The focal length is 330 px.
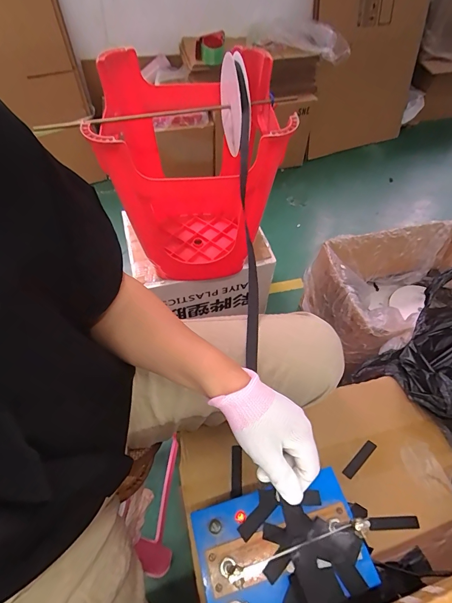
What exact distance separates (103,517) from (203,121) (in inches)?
57.51

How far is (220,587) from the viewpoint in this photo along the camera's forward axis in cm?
33.3

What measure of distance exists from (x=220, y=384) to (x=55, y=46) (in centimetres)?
158.0

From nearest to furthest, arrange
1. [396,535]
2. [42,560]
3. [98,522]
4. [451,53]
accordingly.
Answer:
[42,560]
[98,522]
[396,535]
[451,53]

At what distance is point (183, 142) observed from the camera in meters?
1.589

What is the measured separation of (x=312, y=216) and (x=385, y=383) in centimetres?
116.0

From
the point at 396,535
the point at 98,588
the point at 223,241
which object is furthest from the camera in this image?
the point at 223,241

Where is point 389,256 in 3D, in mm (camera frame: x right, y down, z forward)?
(525, -144, 1068)

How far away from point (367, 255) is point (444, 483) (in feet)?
2.299

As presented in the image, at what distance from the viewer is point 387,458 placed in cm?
52.4

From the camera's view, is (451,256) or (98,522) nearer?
(98,522)

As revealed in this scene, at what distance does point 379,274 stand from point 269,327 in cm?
78.4

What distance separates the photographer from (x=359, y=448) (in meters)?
0.527

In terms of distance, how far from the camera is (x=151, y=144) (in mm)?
878

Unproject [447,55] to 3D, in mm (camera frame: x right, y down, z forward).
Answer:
(1170, -1303, 1764)

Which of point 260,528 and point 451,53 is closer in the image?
point 260,528

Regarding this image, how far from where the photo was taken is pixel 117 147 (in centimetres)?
54.5

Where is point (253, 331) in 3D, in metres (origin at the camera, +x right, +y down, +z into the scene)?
(0.038, 0.041, 0.459)

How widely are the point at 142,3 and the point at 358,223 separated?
128.6cm

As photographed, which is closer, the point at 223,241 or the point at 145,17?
the point at 223,241

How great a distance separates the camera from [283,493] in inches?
12.26

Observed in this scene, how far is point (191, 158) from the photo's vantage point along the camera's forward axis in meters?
1.613

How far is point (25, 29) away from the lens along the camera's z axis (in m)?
1.247
